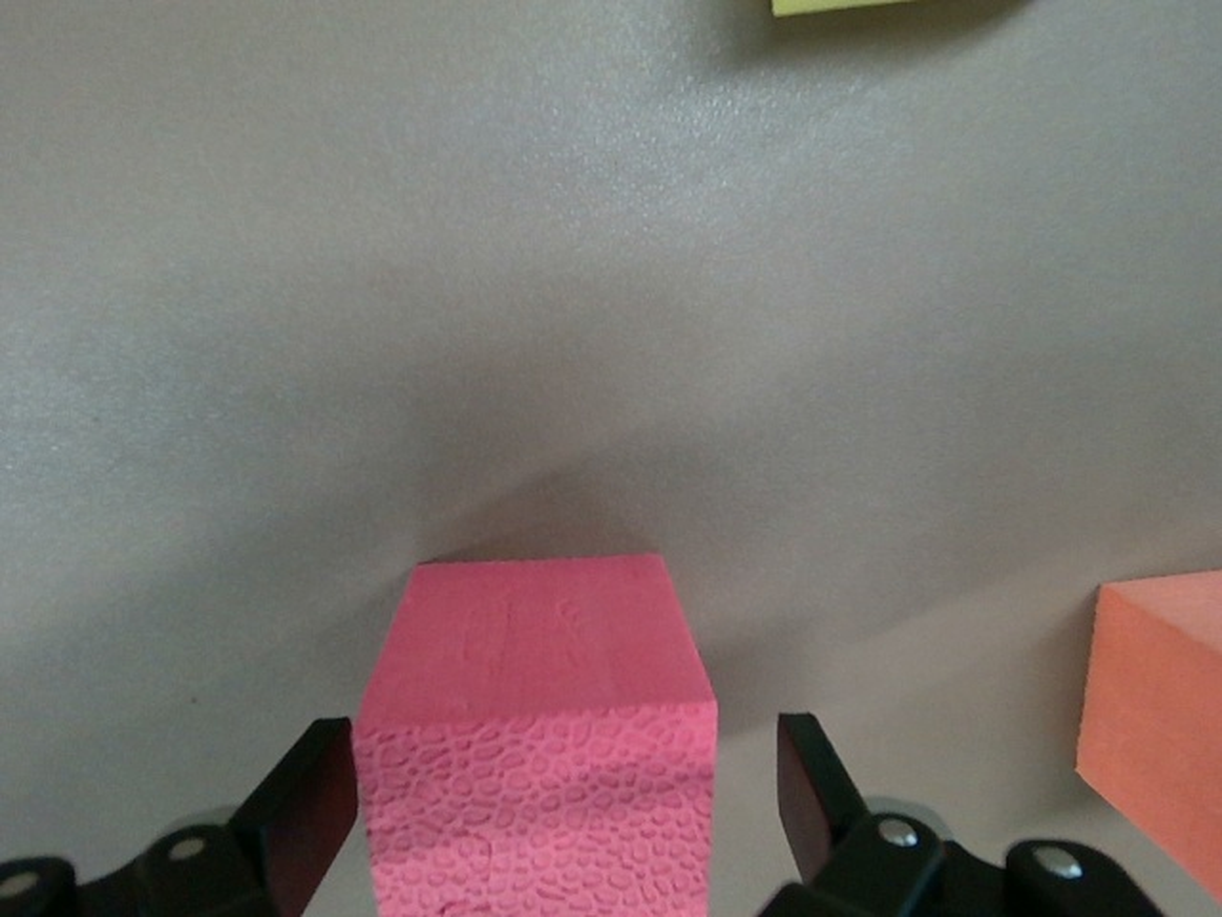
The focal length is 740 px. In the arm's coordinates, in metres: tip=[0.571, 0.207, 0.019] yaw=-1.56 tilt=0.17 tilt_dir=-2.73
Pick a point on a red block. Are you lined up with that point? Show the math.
Red block: at (541, 753)
Going straight down, the gripper lands at: (567, 730)
Error right in the image ≈ -0.004 m
Error up in the image ≈ 0.023 m (measured in the arm's xy plane; from this camera angle, the point appears below the landing spot)
Image right, in the arm's axes = (cos(yaw), sin(yaw)) = (cos(-1.56), sin(-1.56)) = (0.011, -1.000)
Image up, in the arm's axes = (-sin(yaw), cos(yaw)) = (1.000, 0.011)
Move = error right × image right + error up × image up = -0.004 × (0.011, -1.000) + 0.023 × (1.000, 0.011) = (0.023, 0.004) m
Target = tip + move = (0.571, 0.207) + (0.023, 0.004) = (0.594, 0.211) m
Distance to move = √(0.023² + 0.004²) = 0.023 m
Lined up (within 0.02 m)? 0.023 ≥ 0.02, so no
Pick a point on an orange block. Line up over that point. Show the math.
Orange block: at (1161, 719)
Going straight down, the gripper lands at: (567, 730)
Error right in the image ≈ 0.146 m
Error up in the image ≈ -0.009 m
Image right, in the arm's axes = (cos(yaw), sin(yaw)) = (cos(-1.56), sin(-1.56)) = (0.011, -1.000)
Image up, in the arm's axes = (-sin(yaw), cos(yaw)) = (1.000, 0.011)
Move = error right × image right + error up × image up = 0.146 × (0.011, -1.000) + (-0.009) × (1.000, 0.011) = (-0.007, -0.146) m
Target = tip + move = (0.571, 0.207) + (-0.007, -0.146) = (0.564, 0.061) m
Distance to move = √((-0.007)² + (-0.146)²) = 0.146 m
Lined up before moving (within 0.02 m)? 0.146 ≥ 0.02, so no
